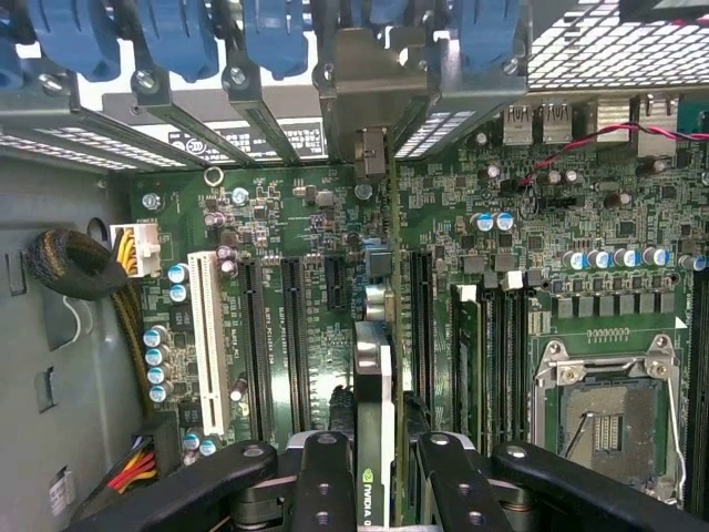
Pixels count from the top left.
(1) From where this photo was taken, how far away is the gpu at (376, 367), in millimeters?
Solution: 132 millimeters.
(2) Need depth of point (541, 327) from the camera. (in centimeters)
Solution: 21.7 centimeters.
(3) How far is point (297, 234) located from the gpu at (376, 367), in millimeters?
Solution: 96 millimeters.
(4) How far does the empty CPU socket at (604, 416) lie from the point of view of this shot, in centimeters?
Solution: 22.3 centimeters.
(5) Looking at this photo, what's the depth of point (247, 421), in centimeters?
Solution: 21.7 centimeters.
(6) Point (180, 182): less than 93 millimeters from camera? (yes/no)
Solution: No.
